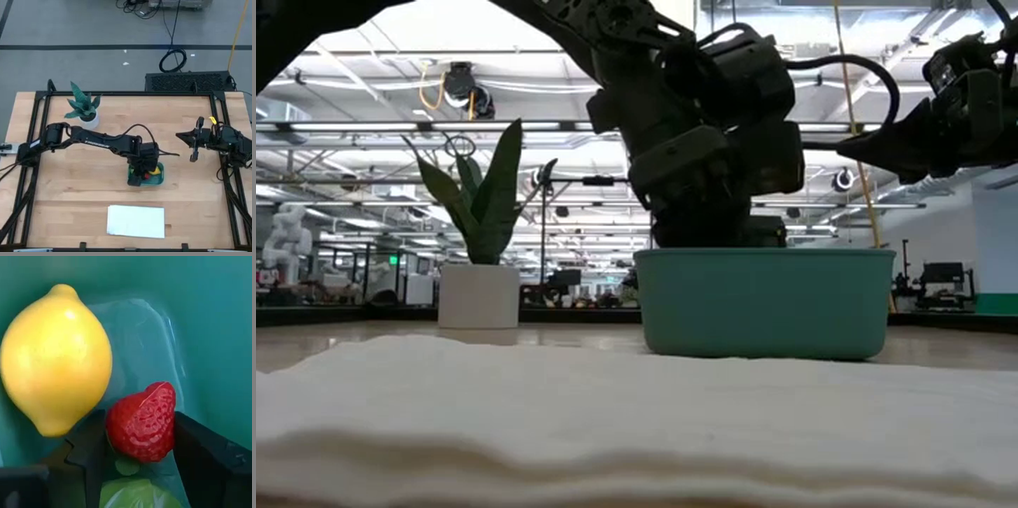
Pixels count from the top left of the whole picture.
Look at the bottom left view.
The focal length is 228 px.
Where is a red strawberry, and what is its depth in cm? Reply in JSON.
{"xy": [142, 422], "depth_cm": 9.1}
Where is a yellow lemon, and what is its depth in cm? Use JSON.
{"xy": [56, 358], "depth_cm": 7.5}
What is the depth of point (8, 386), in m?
0.08
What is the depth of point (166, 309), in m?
0.12
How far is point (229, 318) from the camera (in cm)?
9.5
